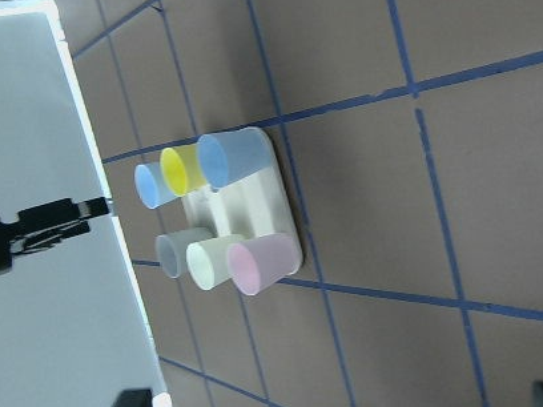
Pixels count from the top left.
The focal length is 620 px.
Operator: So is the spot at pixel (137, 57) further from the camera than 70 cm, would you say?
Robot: Yes.
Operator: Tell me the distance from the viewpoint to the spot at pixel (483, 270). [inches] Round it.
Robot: Approx. 25 in.
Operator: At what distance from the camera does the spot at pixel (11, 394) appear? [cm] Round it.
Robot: Approx. 219 cm.
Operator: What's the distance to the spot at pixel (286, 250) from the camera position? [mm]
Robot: Approx. 860 mm.
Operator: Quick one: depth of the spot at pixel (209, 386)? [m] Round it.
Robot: Approx. 1.28 m.
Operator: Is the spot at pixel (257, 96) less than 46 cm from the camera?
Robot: No.
